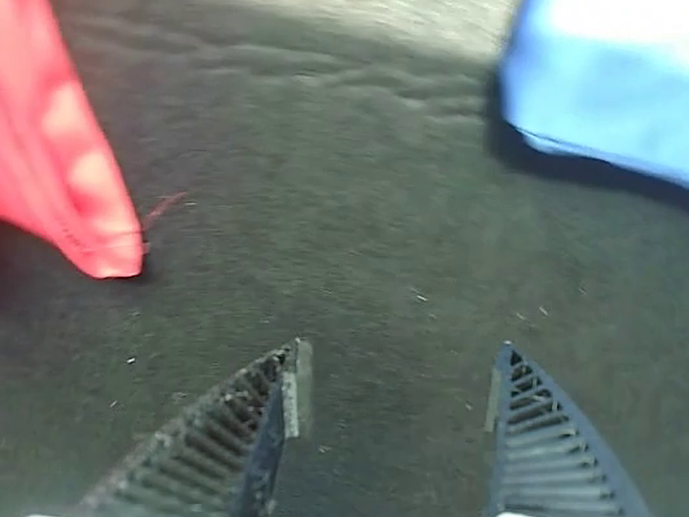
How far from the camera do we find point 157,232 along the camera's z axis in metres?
0.23

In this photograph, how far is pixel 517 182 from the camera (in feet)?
0.73

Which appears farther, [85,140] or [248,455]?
[85,140]

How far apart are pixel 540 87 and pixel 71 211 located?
0.17 metres

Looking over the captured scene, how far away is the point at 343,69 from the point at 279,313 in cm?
9.8

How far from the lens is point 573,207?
226mm

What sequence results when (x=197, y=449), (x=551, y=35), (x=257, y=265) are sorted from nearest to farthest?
1. (x=197, y=449)
2. (x=551, y=35)
3. (x=257, y=265)

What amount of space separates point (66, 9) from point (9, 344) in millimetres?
136

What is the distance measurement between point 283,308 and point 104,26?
12.2 cm

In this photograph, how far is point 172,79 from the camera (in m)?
0.21

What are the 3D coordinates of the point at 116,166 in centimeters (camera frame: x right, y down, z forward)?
(-8.6, -3.5, 21.9)

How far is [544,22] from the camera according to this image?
0.18m

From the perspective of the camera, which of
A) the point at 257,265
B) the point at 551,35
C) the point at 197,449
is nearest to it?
the point at 197,449

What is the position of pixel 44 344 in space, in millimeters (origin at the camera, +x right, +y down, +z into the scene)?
(-126, 36, 243)

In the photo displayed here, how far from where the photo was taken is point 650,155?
0.19 meters

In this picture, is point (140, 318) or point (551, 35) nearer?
point (551, 35)

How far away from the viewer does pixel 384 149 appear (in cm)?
21.8

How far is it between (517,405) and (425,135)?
0.421ft

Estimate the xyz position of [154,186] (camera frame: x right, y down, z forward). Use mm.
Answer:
(-72, -27, 222)

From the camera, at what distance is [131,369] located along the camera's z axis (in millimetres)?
247

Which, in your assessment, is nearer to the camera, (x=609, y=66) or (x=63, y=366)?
(x=609, y=66)

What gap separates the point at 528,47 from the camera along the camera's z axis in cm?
18.2

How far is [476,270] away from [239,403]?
0.14 m
